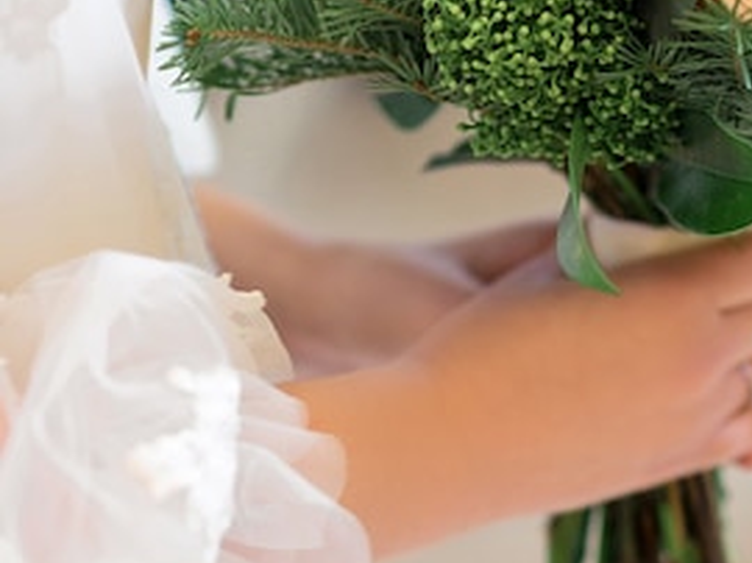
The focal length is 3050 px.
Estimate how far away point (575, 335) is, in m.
1.154
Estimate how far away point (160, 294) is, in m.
0.979
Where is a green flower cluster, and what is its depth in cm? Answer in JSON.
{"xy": [544, 57], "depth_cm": 104.9}
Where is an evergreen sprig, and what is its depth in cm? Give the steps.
Pixel: (296, 37)
Endpoints: (165, 43), (421, 34)
Span in pixels = sqrt((421 - 165)**2 + (43 - 34)**2) = 256 px
Actual span ~ 9.2 cm
Depth = focal length * actual span / span in pixels = 3050 * 9.2 / 256 = 109.6 cm
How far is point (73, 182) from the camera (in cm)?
101.5
